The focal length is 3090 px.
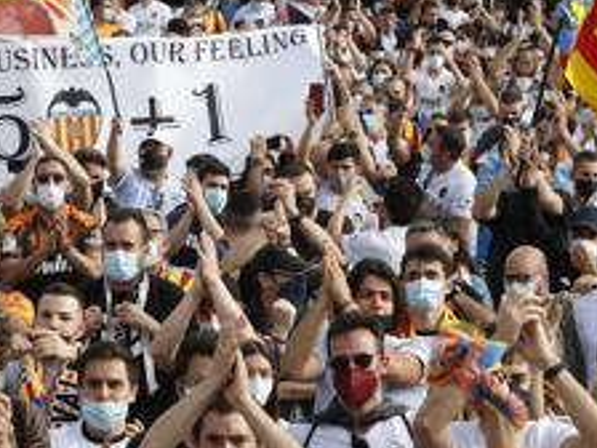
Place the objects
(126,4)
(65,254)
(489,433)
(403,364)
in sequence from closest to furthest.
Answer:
(489,433)
(403,364)
(65,254)
(126,4)

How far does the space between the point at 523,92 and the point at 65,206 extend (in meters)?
6.74

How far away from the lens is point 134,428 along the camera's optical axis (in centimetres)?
962

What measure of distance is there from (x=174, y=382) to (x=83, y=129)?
20.9 feet

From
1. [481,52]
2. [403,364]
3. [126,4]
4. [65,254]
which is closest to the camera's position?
[403,364]

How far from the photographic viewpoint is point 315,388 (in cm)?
1039

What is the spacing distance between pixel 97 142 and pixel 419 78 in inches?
201

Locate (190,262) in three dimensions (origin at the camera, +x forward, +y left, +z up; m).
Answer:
(14.01, 0.49, -0.17)

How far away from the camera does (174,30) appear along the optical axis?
2278 centimetres

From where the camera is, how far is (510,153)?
1539cm

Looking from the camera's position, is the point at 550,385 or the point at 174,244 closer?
the point at 550,385

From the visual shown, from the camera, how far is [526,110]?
1943cm

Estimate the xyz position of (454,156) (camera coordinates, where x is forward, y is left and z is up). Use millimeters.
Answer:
(15693, -793, 346)

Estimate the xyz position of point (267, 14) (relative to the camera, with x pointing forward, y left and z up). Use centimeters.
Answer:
(2653, 26, 179)

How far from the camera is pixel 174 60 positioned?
17094 mm

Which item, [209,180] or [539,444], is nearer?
[539,444]

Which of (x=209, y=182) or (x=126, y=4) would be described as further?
(x=126, y=4)

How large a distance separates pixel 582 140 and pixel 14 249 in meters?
4.93

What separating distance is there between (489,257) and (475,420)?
245 inches

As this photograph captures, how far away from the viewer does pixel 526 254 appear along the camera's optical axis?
11.3 m

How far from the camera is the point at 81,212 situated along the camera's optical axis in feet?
45.4

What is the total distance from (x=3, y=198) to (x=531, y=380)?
6167 mm

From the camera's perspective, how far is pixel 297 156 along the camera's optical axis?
16.0 meters
